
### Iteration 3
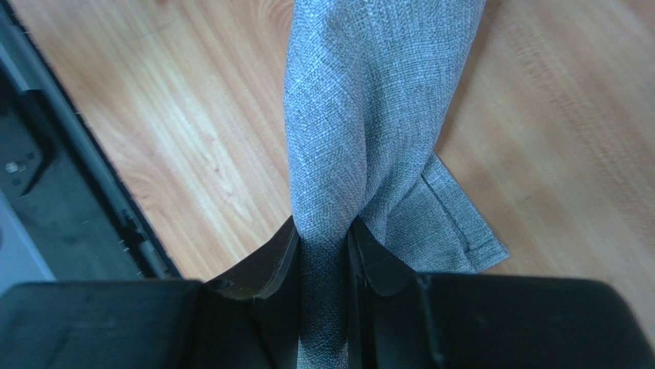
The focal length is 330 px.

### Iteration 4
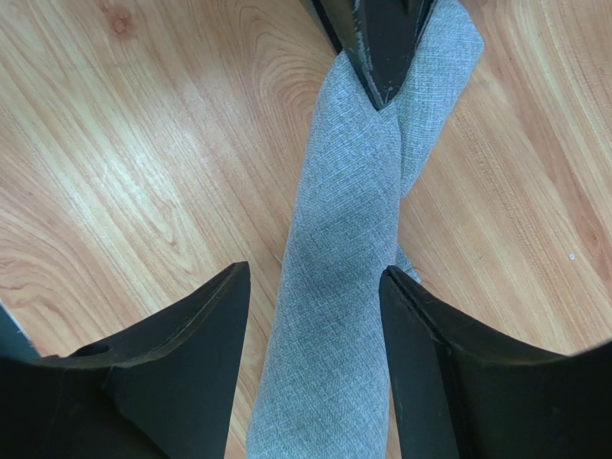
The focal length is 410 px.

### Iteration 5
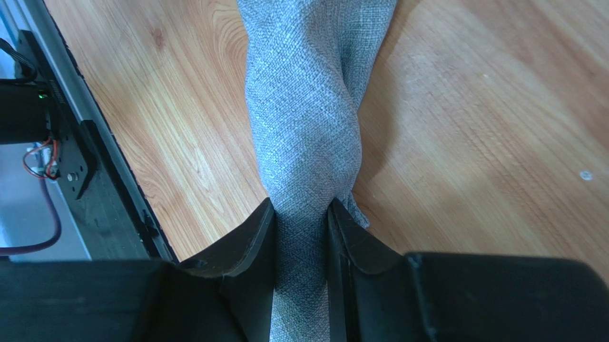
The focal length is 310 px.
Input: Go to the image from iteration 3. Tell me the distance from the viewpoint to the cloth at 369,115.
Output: around 115 millimetres
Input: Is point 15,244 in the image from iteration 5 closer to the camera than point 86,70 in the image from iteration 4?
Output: no
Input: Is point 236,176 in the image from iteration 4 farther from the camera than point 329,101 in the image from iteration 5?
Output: yes
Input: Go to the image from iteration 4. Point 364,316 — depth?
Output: around 148 millimetres
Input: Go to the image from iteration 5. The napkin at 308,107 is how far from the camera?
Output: around 119 millimetres
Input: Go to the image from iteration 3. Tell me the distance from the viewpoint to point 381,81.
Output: around 109 millimetres
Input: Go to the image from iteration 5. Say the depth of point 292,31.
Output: around 116 millimetres
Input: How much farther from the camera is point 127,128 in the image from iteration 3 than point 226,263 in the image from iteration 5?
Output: 141 millimetres
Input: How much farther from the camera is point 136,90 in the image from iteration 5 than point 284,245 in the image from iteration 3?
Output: 148 millimetres
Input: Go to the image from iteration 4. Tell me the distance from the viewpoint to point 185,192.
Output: around 192 millimetres
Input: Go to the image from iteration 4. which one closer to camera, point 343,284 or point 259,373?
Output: point 343,284
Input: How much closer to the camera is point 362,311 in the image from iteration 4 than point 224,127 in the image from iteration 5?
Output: 50 millimetres
